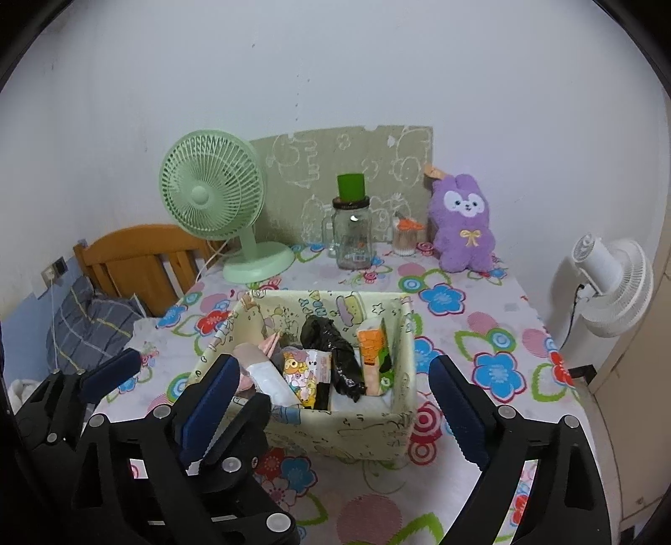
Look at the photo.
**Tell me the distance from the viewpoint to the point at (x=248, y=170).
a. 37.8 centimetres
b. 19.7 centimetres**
a

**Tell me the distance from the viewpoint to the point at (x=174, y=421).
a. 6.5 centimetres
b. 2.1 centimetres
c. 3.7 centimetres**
a

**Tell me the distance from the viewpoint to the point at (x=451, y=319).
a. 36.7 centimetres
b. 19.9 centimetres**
a

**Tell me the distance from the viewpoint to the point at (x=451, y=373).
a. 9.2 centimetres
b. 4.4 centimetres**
a

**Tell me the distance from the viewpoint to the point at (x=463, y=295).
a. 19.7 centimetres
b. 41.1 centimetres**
b

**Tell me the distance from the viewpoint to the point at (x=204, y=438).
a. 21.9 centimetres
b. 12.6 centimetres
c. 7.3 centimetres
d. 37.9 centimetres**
c

